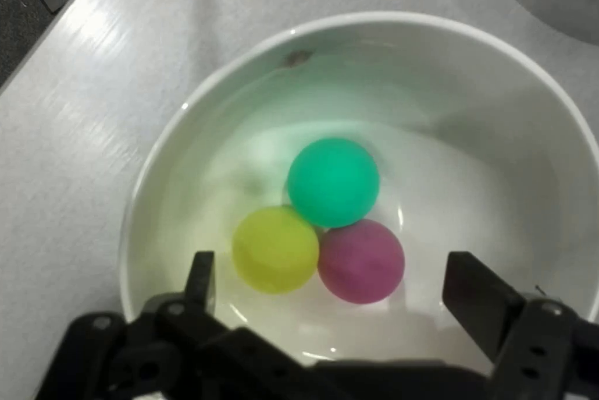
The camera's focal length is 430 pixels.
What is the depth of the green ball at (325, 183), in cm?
17.0
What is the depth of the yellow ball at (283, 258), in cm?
18.8
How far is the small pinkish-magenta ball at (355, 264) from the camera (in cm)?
18.0
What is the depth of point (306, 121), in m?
0.187
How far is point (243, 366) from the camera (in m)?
0.086
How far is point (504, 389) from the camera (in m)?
0.078
